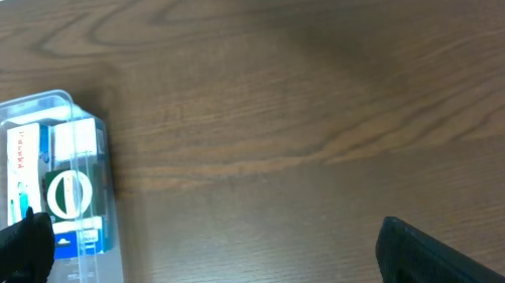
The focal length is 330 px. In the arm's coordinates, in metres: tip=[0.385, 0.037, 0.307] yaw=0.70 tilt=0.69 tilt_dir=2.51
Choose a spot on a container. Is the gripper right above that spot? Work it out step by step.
Container: at (87, 274)
Going straight down, the gripper lands at: (265, 211)
Error right in the picture: about -0.208 m
Error up in the picture: about -0.073 m
Picture right, in the arm's axes = (cos(yaw), sin(yaw)) = (cos(0.70), sin(0.70)) = (0.765, 0.644)
Picture up, in the arm's axes = (-sin(yaw), cos(yaw)) = (-0.644, 0.765)
Move = error right * picture right + error up * picture up = -0.208 * (0.765, 0.644) + (-0.073) * (-0.644, 0.765) = (-0.112, -0.190) m
Goal = tip + move = (0.385, 0.037) + (-0.112, -0.190) = (0.273, -0.153) m
Length of the move = sqrt((-0.112)^2 + (-0.190)^2) = 0.221 m
Lined up (within 0.02 m)? 0.221 >= 0.02, so no
